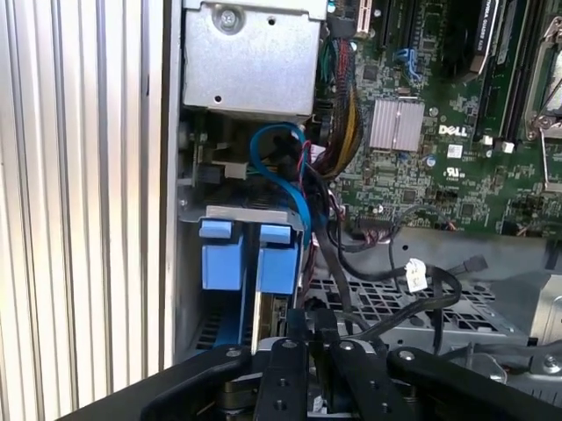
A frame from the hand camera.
what is distance of pixel column 482, row 338 to the camera Answer: 26.5 centimeters from the camera.
how far is it pixel column 219, row 200 to pixel column 481, row 295 Answer: Approximately 27.9 centimeters.
Taking depth into account, what's the distance between pixel column 6, row 309 and pixel column 482, row 338? Answer: The distance is about 46.4 centimeters.
Next, the distance between pixel column 378, row 163 and pixel column 46, row 192. Answer: It's about 32.6 centimeters.
